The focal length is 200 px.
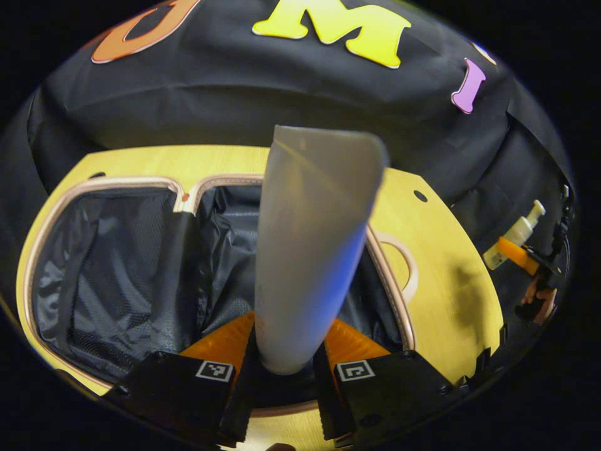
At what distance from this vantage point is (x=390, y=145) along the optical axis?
1.598 ft

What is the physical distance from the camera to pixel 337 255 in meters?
0.06

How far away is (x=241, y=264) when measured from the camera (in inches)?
8.87

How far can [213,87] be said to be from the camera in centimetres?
27.6

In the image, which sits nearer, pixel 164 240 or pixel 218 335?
pixel 218 335

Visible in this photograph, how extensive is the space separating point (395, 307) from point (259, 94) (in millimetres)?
462

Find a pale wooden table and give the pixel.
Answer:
[453,294]

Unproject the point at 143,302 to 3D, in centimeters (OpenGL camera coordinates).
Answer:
(-14.0, -7.8, -12.3)

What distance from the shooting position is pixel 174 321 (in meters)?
0.11

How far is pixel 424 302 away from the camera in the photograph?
10.57 inches

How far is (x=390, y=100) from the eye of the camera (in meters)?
0.36

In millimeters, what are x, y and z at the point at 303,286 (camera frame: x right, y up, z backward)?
(1, -24, -66)

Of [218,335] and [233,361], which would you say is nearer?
[233,361]

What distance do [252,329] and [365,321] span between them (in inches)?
5.51

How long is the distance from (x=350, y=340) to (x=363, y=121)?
503 mm

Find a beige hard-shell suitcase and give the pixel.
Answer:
(78, 188)

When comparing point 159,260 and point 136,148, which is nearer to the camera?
point 159,260

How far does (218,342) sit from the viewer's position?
0.282 feet

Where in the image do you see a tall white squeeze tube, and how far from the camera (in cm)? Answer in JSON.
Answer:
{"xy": [315, 237], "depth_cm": 6.1}

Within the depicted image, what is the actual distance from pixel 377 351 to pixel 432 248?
39.3 centimetres
